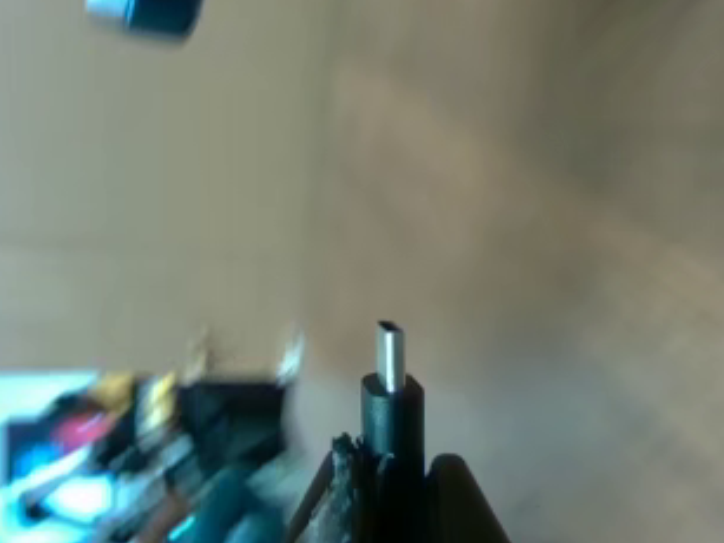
The camera is separated from the point at (578, 426) by 359 mm.
Between the point at (630, 241) and the point at (326, 258), the object deeper in the scene is the point at (326, 258).
The vector from the point at (272, 258) to the point at (578, 426) has a length of 553 mm.
Measured from the camera, the point at (272, 258) is 867 mm away.
Out of the point at (17, 190) and the point at (701, 388), closest to the camera is the point at (701, 388).
The real-world distance between the point at (326, 258) and the point at (701, 388) is approximately 531 mm.
The z-distance from the camera to the point at (515, 72) is 423 mm.
The distance of the point at (17, 190) from the point at (630, 241) is about 621 mm.
